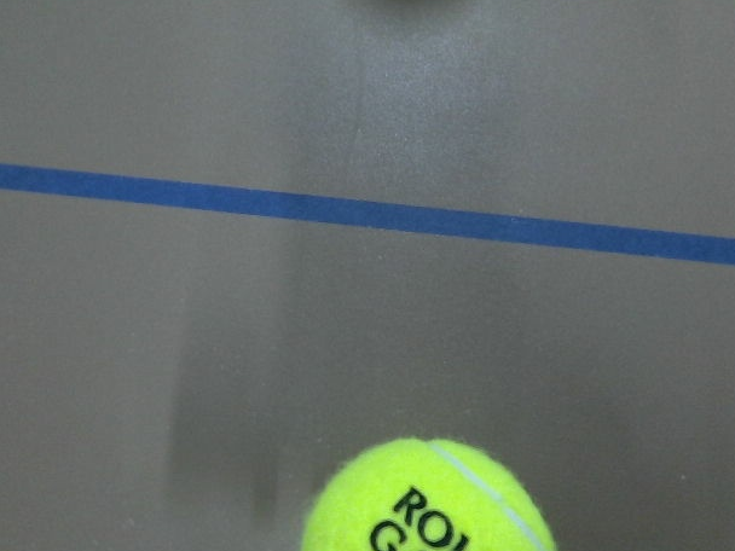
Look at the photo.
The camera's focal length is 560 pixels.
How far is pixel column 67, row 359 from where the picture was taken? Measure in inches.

The distance from the camera to pixel column 67, row 359 is 8in.

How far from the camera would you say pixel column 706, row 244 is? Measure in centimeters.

Measured from the camera, pixel column 706, row 244 is 21cm away.

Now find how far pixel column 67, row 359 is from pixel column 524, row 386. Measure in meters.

Between pixel column 524, row 386 and pixel column 67, row 359, the distance is 0.17m.

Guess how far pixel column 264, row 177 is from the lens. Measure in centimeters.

Pixel column 264, row 177 is at a depth of 22cm.

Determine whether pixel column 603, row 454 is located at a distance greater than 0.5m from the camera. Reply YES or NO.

NO

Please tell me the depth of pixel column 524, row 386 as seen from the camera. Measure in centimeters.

The z-distance from the camera to pixel column 524, row 386 is 20cm.

